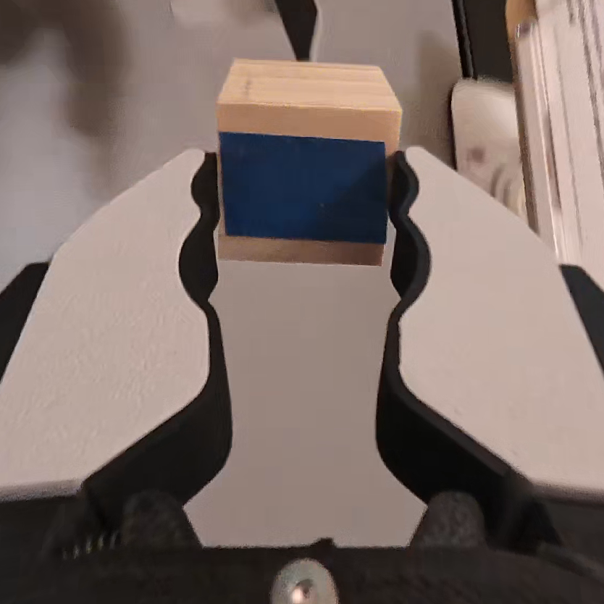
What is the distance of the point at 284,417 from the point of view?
36.6 cm

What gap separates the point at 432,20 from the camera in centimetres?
48.6

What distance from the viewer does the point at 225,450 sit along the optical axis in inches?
3.37

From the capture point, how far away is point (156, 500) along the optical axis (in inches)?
2.59

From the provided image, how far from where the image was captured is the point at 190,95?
0.34m

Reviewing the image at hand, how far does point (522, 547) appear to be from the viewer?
0.237 ft

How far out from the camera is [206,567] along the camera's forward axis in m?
0.06

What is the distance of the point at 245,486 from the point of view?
349 mm
